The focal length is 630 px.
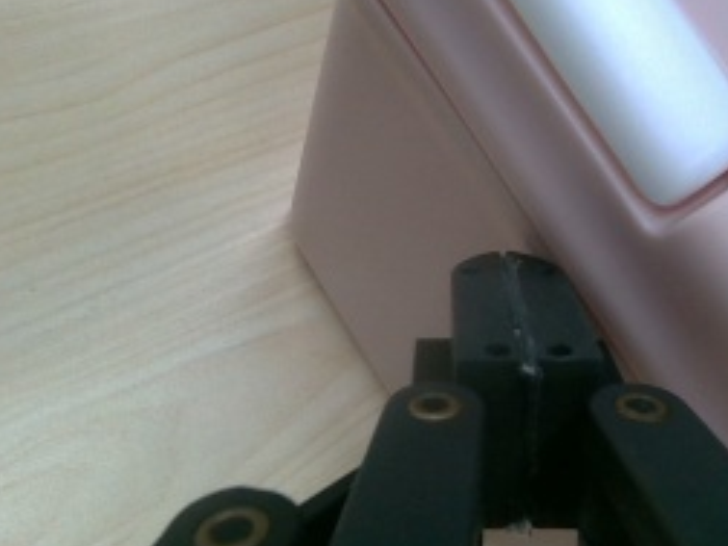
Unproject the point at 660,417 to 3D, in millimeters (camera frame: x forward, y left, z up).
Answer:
(68, -34, -16)

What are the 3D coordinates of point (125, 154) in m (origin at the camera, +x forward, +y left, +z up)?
(0.222, 0.079, 0.040)

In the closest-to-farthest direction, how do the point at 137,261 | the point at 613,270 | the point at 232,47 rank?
1. the point at 613,270
2. the point at 137,261
3. the point at 232,47

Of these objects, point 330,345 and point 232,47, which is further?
point 232,47

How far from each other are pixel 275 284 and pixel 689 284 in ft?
0.511

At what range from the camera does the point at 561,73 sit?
0.081 m

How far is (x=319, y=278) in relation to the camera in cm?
21.7

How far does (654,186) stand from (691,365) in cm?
2.7

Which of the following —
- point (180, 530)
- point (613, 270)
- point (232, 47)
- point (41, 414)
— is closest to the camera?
point (180, 530)

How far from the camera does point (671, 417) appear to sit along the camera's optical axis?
0.067 meters

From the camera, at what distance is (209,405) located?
20.0cm

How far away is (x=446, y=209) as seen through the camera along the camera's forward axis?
0.128 metres

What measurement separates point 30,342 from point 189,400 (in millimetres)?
48

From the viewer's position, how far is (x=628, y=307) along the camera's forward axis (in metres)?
0.088

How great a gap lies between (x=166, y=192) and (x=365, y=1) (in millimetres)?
132

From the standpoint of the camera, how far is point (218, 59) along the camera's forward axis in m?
0.243

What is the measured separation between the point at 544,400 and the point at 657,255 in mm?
26

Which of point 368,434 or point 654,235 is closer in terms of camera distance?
point 654,235

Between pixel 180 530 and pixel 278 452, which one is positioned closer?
pixel 180 530

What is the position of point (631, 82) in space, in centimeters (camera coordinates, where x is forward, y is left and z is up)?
(7.6, -3.4, 2.4)

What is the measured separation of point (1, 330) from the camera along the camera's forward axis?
0.638 feet

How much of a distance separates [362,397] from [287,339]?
31mm

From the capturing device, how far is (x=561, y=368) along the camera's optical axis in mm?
75
